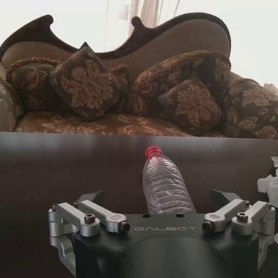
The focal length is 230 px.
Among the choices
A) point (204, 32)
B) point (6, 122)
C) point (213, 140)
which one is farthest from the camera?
point (204, 32)

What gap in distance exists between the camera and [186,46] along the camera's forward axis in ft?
5.21

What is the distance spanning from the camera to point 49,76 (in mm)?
1257

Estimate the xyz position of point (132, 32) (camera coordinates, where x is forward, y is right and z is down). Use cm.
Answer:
(153.6, -3.9, -71.3)

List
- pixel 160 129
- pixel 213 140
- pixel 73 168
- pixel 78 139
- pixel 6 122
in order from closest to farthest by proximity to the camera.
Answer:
pixel 73 168 < pixel 78 139 < pixel 213 140 < pixel 6 122 < pixel 160 129

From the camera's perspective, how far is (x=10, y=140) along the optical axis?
1.440 ft

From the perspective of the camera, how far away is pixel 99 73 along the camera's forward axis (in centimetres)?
130.8

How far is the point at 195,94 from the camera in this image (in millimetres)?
1424

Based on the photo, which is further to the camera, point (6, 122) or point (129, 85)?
point (129, 85)

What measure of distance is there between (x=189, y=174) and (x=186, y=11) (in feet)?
6.94

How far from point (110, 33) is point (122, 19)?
0.513ft

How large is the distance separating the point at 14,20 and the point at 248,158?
6.764 feet

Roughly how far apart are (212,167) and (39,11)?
6.514ft

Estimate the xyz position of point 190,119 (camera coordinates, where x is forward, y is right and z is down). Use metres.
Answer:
(1.413, 0.320, -0.120)

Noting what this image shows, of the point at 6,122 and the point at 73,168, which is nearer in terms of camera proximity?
the point at 73,168

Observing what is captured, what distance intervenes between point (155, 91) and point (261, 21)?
171.0 centimetres

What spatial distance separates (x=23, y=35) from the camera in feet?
4.59

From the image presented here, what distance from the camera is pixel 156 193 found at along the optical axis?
0.961 feet

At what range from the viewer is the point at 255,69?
2625mm

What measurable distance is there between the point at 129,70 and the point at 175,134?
0.53 meters

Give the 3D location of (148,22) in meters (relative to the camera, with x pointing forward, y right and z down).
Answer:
(2.054, 0.093, -1.050)

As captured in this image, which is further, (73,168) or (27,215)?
(73,168)

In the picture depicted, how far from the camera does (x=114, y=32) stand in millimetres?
2060
